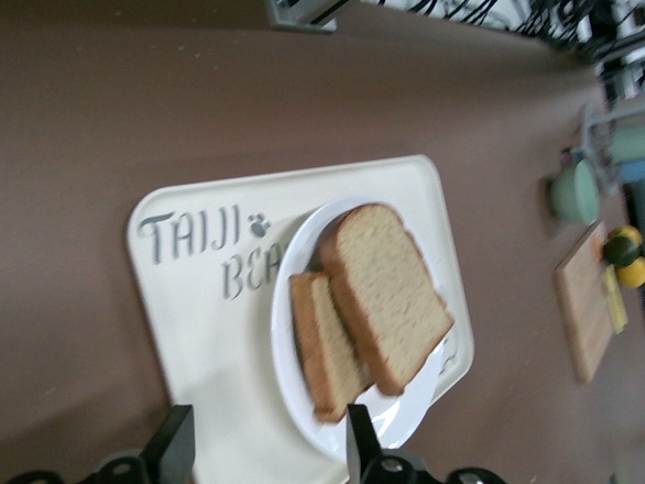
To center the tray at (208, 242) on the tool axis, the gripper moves 5.3 centimetres to the left and 6.5 centimetres up.
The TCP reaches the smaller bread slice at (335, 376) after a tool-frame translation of 3.9 centimetres to the right, 3.8 centimetres down and 15.6 centimetres forward.
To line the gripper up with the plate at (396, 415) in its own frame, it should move 10.5 centimetres to the right and 10.3 centimetres down.
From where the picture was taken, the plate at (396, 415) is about 40.5 centimetres away.
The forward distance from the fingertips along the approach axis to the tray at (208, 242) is 14.7 centimetres.
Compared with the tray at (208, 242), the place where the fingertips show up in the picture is lower.
